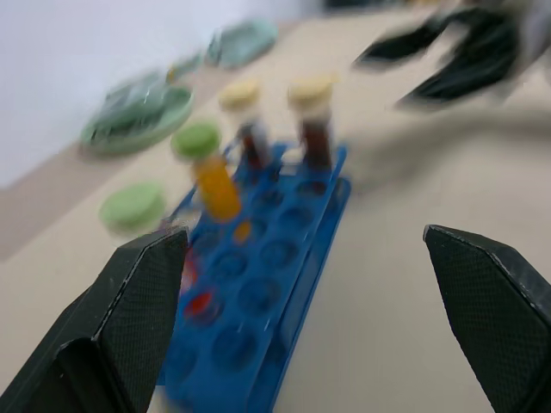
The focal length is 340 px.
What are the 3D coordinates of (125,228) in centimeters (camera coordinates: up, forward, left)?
(-1.0, 18.8, 8.3)

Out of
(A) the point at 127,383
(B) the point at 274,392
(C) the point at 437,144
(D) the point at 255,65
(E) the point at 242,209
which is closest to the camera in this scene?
(A) the point at 127,383

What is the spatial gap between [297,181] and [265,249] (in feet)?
0.249

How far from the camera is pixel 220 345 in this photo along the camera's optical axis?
200mm

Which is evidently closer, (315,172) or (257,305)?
(257,305)

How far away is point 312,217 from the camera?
10.22 inches

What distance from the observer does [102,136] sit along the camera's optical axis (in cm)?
54.5

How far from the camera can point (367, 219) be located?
0.297 m

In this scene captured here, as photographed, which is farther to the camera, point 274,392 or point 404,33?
point 404,33

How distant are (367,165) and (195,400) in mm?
267

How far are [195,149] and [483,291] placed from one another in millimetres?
192

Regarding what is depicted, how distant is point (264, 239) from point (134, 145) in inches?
14.30

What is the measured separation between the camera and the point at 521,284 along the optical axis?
0.065 meters

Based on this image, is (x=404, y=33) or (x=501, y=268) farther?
(x=404, y=33)

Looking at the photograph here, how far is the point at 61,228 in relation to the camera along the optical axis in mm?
416

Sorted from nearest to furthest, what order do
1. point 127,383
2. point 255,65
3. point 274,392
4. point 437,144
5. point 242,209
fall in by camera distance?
point 127,383
point 274,392
point 242,209
point 437,144
point 255,65

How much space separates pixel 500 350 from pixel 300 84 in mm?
223

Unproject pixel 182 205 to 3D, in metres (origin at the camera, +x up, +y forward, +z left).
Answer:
(0.005, 0.361, 0.098)

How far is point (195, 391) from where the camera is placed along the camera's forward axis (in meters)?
0.179

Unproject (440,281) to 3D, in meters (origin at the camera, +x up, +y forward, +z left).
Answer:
(-0.020, 0.095, -0.046)

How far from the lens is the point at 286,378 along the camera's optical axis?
21.4 cm

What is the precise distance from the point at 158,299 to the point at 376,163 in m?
0.311

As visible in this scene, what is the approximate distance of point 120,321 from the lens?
0.062 meters
